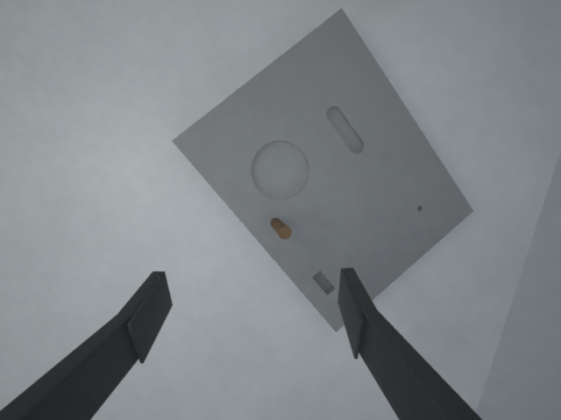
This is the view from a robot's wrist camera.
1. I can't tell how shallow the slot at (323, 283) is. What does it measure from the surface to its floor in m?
approximately 0.007 meters
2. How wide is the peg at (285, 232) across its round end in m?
approximately 0.008 meters
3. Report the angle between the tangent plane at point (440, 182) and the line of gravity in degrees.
approximately 90 deg
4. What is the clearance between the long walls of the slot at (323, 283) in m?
approximately 0.009 meters
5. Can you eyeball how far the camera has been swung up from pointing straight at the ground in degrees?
approximately 10 deg
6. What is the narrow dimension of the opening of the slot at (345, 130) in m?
approximately 0.012 meters
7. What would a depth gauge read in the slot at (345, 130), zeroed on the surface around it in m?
approximately 0.004 meters
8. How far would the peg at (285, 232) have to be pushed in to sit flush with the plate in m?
approximately 0.042 meters
